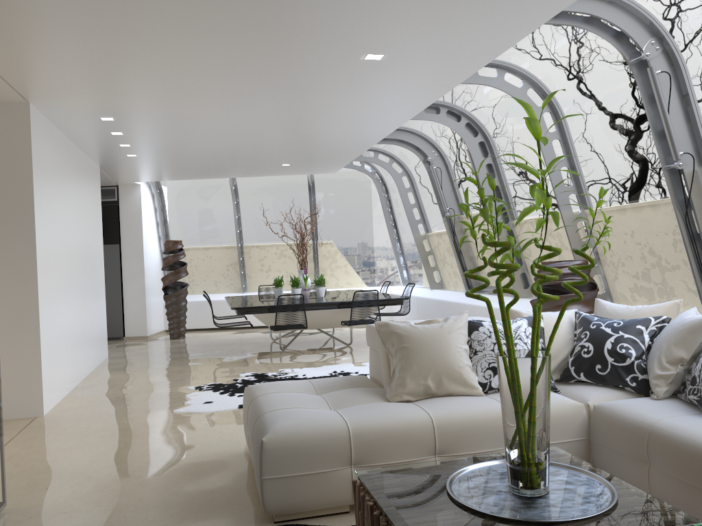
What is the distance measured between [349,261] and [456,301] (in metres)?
3.98

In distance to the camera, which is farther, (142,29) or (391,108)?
(391,108)

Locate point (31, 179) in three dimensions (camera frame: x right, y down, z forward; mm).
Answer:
(-2943, -774, 5606)

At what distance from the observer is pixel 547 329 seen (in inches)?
158

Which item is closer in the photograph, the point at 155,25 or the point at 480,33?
the point at 155,25

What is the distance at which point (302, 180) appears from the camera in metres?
12.2

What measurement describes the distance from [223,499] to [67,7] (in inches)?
119

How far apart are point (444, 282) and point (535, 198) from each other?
841 cm

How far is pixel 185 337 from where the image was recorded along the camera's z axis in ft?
37.0

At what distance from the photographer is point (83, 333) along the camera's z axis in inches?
297

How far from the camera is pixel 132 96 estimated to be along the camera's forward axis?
18.3ft

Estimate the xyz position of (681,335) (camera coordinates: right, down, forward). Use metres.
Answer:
(1.82, 0.40, 3.34)

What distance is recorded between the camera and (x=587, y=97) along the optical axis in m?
5.79

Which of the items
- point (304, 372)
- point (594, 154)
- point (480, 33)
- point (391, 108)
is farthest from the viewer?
point (304, 372)

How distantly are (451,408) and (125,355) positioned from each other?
7198 mm

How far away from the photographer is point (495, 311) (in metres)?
7.89

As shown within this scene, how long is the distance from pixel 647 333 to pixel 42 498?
374 centimetres

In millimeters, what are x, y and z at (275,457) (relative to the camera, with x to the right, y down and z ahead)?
(-376, 967, 3014)

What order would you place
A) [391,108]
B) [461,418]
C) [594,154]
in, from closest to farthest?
1. [461,418]
2. [594,154]
3. [391,108]

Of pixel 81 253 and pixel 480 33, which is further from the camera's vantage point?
pixel 81 253

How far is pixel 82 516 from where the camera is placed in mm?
3278

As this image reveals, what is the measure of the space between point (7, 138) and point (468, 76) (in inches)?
166

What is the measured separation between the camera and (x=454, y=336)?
3.73 metres
